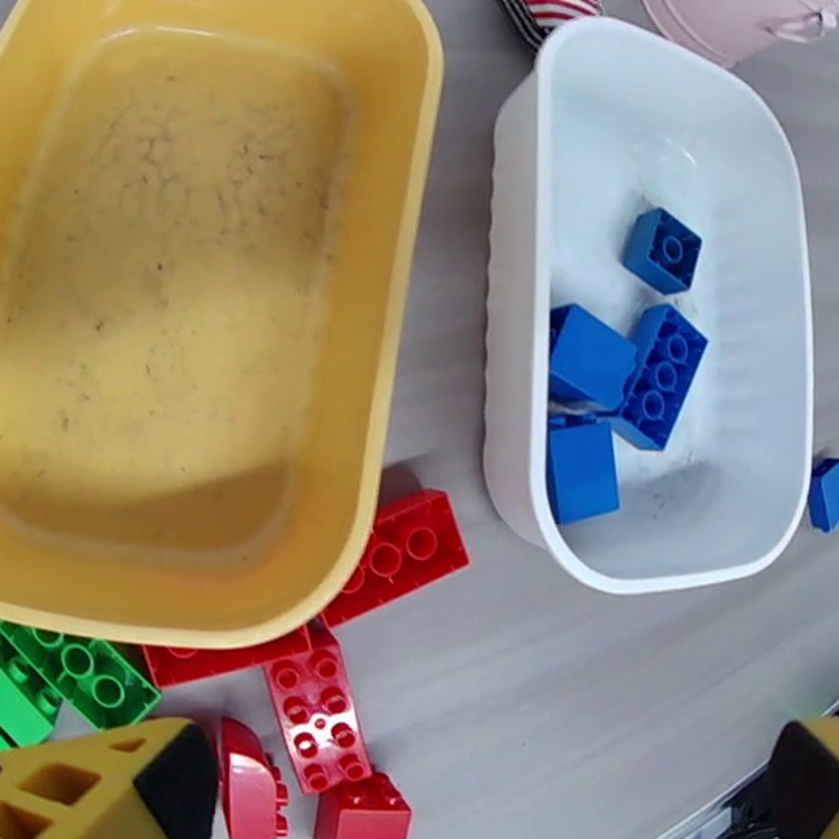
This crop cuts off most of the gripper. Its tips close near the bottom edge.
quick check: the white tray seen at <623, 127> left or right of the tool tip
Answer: right
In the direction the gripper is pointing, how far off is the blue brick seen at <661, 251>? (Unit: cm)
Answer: approx. 25.5 centimeters
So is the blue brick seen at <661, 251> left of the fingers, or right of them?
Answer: right
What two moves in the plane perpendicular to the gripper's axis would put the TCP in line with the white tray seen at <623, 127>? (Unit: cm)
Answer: right 7.8 centimeters, up 9.8 centimeters
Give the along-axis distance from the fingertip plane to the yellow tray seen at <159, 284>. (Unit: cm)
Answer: approx. 17.0 centimeters
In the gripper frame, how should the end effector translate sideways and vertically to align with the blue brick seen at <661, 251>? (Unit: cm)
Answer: right 9.1 centimeters, up 3.5 centimeters
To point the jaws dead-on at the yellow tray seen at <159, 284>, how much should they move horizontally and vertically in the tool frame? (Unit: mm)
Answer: left 120 millimeters, up 41 millimeters
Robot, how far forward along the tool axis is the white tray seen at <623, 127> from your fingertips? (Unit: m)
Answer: approx. 0.297 meters
